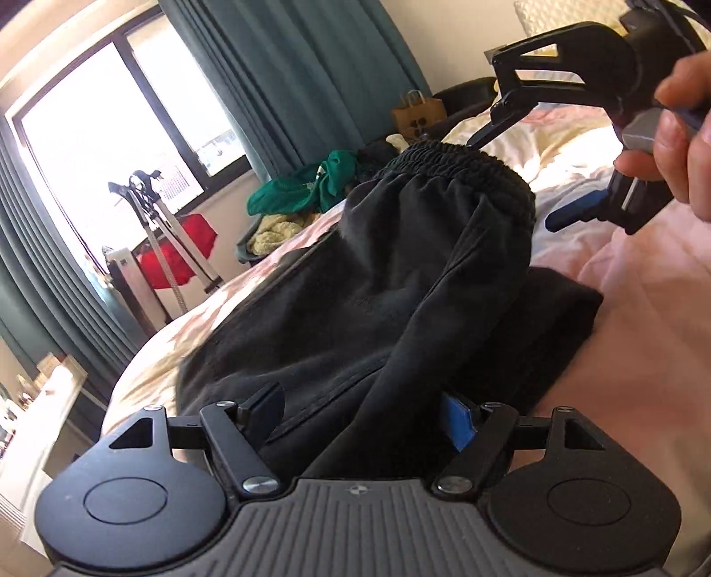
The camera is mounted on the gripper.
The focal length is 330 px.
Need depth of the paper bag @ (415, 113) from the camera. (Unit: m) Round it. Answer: I'd say 1.62 m.
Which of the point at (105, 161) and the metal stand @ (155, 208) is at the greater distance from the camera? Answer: That's the point at (105, 161).
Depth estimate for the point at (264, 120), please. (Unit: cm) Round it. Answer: The camera is 153 cm from the point at (264, 120).
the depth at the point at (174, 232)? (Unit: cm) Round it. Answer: About 113 cm from the camera.
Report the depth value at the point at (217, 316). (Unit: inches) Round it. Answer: That's 22 in.
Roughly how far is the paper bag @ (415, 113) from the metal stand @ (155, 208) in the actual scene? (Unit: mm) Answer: Around 1423 mm.
